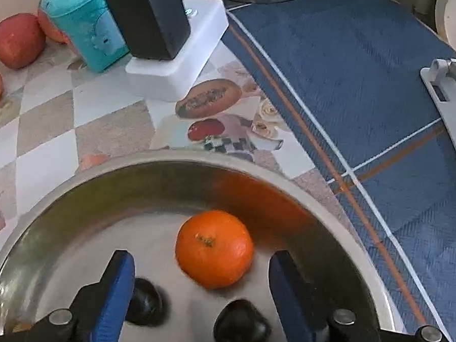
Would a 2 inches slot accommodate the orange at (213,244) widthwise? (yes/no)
Yes
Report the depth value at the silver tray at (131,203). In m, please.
0.189 meters
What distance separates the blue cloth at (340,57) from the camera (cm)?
23.0 centimeters
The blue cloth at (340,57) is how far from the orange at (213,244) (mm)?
195 millimeters
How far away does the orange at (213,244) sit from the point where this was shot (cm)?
14.4 centimeters
